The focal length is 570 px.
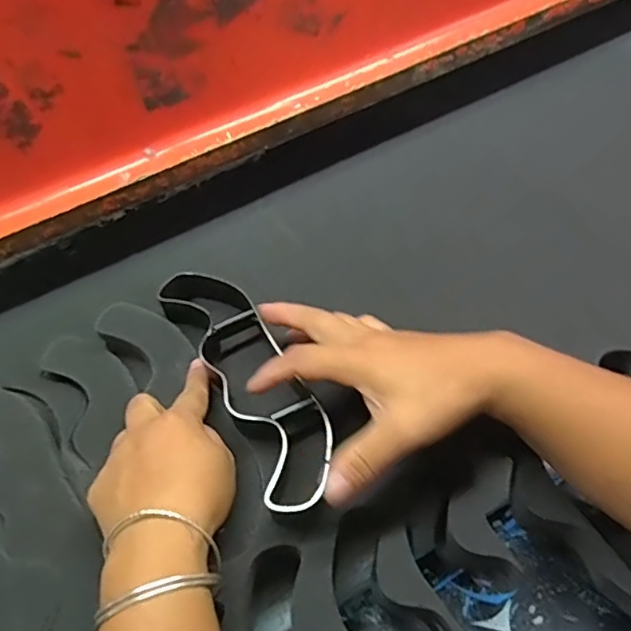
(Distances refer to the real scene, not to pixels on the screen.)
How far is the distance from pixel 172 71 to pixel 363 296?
238 millimetres

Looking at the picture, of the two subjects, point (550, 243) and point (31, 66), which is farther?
point (550, 243)

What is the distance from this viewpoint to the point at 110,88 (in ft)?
1.369

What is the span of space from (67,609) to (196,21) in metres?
0.406

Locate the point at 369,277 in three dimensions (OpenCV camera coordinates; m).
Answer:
(0.049, -0.034, 0.510)

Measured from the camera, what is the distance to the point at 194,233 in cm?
53.3

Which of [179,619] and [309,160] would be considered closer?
[179,619]

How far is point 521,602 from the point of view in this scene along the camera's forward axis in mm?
403

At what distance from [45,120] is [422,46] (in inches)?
12.91

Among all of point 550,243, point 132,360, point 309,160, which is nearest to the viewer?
point 132,360

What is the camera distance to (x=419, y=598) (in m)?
0.332

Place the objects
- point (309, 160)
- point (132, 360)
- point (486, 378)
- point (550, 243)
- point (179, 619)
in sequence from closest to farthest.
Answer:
point (179, 619) → point (486, 378) → point (132, 360) → point (550, 243) → point (309, 160)

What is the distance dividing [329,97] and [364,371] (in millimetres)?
272

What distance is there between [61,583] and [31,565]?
0.94 inches

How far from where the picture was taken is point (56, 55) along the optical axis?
1.265 feet

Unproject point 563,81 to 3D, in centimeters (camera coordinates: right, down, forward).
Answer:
(25.7, -24.2, 58.5)

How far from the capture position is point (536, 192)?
0.524 m

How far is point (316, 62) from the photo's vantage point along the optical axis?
1.589ft

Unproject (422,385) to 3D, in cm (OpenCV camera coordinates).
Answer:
(6.2, 4.0, 32.7)

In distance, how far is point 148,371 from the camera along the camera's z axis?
17.27 inches

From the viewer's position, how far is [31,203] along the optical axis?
443mm

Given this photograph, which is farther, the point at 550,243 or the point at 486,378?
the point at 550,243

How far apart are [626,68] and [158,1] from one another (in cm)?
47.2
